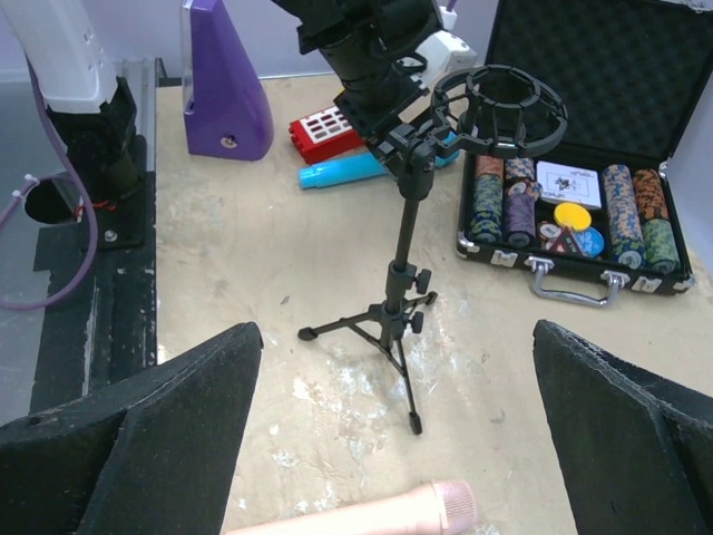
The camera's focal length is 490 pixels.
<question>distance camera the small tripod @ (396, 312)
(Unit: centimeters) A rough figure will do.</question>
<answer>45 cm</answer>
<question>What's the horizontal offset of the peach-pink microphone @ (435, 509) from the tool tip in this view in centimeters? A rough figure will do.</question>
<answer>right by 3 cm</answer>
<question>How far away does the peach-pink microphone @ (435, 509) sit from the point where this was shot in centimeters? A rough figure will do.</question>
<answer>41 cm</answer>
